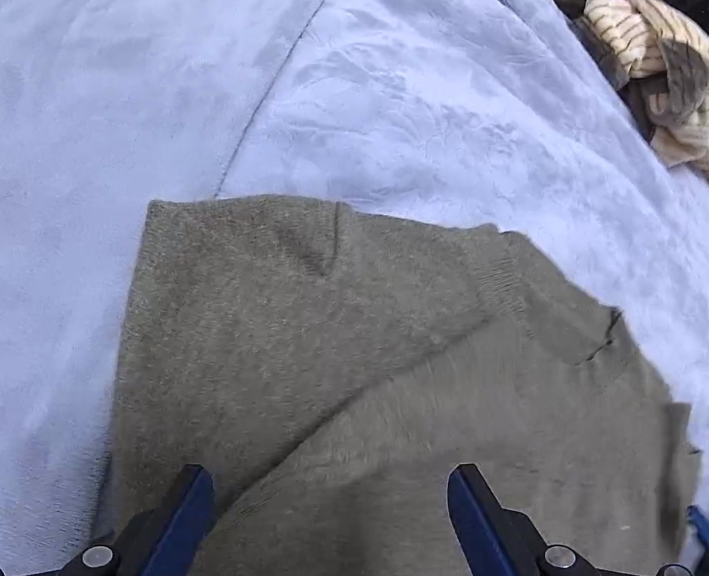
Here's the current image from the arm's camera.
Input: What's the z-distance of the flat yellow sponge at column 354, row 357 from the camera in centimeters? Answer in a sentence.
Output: I can't find the flat yellow sponge in this picture.
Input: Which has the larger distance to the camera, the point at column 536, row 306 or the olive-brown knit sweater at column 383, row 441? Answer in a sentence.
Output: Given the point at column 536, row 306 and the olive-brown knit sweater at column 383, row 441, the farther one from the lens is the point at column 536, row 306.
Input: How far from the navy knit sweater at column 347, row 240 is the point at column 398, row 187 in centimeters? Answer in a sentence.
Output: I can't find the navy knit sweater in this picture.
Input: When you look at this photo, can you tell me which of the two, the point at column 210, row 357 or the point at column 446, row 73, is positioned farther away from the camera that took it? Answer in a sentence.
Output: Of the two, the point at column 210, row 357 and the point at column 446, row 73, the farther is the point at column 446, row 73.
